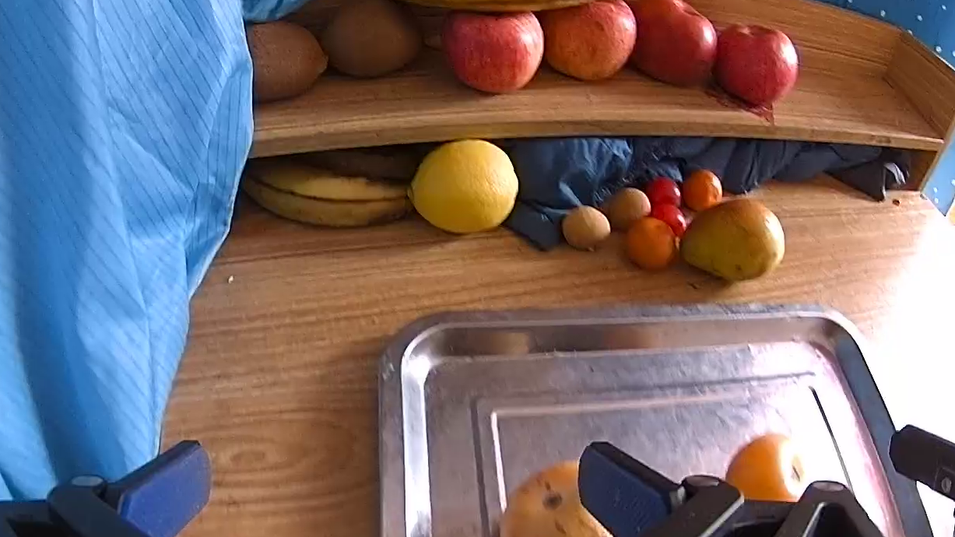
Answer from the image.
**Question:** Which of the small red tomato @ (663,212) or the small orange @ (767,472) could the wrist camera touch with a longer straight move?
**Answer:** the small red tomato

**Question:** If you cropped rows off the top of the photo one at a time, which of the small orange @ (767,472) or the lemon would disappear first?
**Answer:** the lemon

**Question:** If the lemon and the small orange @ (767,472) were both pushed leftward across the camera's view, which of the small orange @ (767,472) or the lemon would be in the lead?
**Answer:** the lemon

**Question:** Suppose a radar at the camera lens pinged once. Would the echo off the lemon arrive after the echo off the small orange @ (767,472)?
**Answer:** yes

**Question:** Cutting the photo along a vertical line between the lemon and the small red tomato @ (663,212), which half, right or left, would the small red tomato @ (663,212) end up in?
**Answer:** right

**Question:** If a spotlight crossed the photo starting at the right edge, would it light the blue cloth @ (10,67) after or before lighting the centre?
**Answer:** after

